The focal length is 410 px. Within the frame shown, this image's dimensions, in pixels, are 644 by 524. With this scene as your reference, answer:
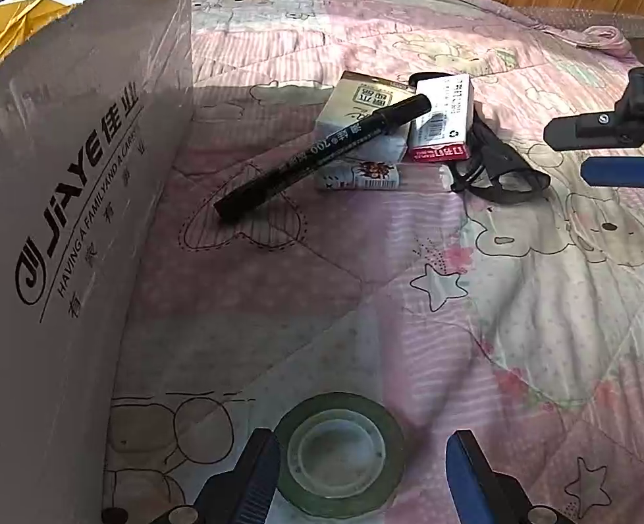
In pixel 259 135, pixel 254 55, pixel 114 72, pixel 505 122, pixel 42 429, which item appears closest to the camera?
pixel 42 429

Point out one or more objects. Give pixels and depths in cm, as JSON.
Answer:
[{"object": "pink quilt", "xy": [560, 316], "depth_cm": 18.7}]

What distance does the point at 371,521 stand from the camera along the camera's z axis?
124mm

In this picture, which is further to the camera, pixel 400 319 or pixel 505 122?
pixel 505 122

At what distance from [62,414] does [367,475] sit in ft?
0.357

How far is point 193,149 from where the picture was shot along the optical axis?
9.54 inches

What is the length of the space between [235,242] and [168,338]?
2.31 inches

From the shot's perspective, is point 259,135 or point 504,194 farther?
point 259,135

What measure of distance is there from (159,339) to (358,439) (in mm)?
94

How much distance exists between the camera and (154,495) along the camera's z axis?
0.123 meters

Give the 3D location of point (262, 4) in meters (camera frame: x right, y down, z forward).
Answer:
(-0.083, -0.333, 0.441)

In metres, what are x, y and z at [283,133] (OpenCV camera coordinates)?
(-0.026, -0.085, 0.257)

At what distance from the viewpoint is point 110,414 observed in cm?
14.1

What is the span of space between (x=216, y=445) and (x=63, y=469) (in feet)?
0.197

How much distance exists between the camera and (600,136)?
15.2cm

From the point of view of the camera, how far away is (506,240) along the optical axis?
215mm

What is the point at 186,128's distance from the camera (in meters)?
0.249

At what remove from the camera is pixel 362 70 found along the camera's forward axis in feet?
1.069
